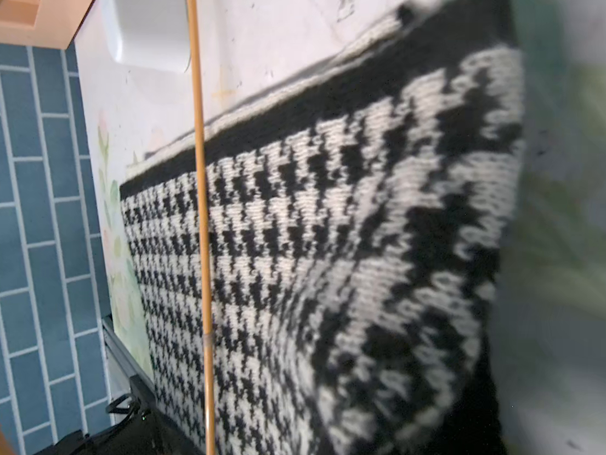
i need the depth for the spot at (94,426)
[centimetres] 72.3
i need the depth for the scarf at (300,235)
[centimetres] 16.7
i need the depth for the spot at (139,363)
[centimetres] 52.8
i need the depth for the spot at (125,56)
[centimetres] 24.2
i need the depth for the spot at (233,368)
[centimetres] 23.9
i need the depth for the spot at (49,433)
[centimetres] 68.4
